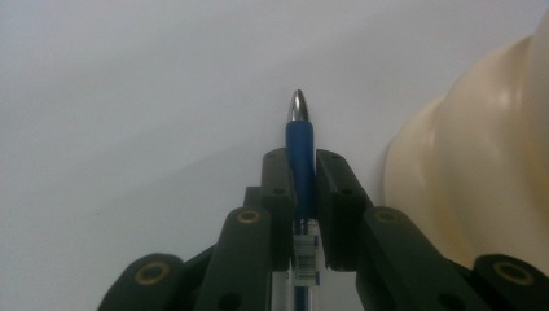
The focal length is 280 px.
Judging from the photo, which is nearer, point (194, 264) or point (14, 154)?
point (194, 264)

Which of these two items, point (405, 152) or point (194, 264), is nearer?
point (194, 264)

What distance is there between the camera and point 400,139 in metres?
0.129

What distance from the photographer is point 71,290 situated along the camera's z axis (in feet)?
0.318

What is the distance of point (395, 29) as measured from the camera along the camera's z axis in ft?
0.559

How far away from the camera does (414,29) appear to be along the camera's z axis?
0.173 metres

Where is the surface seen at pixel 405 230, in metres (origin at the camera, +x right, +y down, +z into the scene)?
(0.031, 0.017, 0.065)

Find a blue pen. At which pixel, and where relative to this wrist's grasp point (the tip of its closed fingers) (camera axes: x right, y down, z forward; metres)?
[299,156], offset (-0.001, -0.007, -0.015)

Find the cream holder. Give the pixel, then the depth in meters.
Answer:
(466, 180), 0.077 meters

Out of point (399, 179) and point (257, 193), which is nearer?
point (257, 193)

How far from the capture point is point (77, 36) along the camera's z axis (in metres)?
0.134

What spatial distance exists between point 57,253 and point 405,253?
11.5 centimetres

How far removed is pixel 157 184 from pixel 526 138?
0.388 feet

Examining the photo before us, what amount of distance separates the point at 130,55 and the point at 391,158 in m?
0.132

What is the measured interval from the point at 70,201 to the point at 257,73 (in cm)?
9.8

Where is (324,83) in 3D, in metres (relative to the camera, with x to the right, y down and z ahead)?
(0.026, -0.038, 0.147)

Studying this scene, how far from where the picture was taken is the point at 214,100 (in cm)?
13.3

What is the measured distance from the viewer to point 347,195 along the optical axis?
0.075 meters

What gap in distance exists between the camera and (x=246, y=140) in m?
0.128
